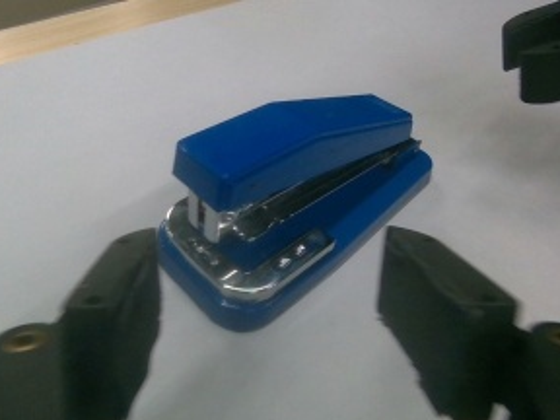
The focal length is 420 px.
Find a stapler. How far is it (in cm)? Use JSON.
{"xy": [300, 174], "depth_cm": 13.9}
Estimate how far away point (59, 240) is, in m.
0.170
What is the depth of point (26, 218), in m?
0.177
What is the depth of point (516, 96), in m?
0.266
